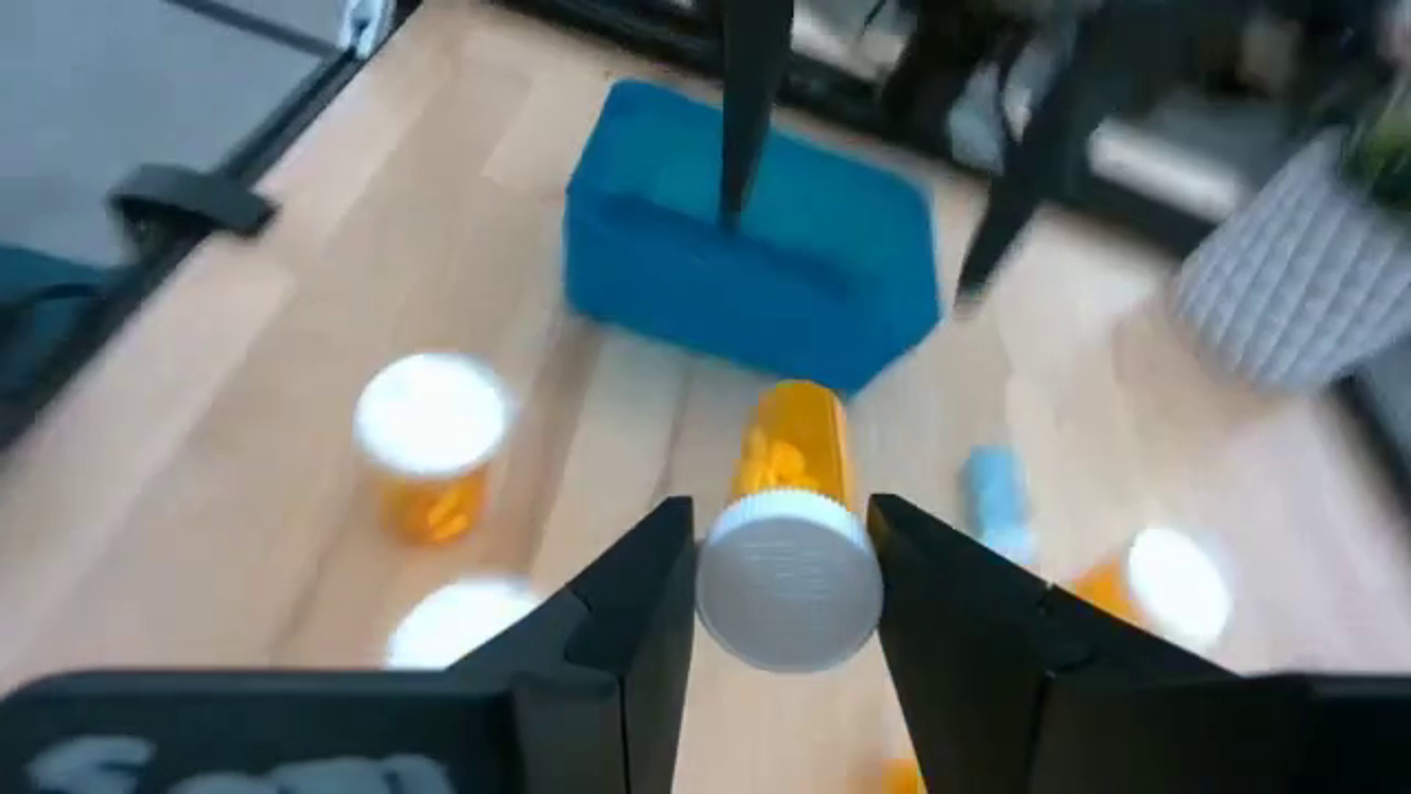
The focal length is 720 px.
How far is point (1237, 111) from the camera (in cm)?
18.7
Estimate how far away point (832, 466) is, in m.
0.113
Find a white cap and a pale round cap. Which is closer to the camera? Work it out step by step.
White cap: at (785, 572), depth ≈ 9.5 cm
Pale round cap: at (1178, 585), depth ≈ 28.7 cm
Compare the depths: 9.5 < 28.7
Answer: white cap
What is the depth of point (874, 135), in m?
0.543
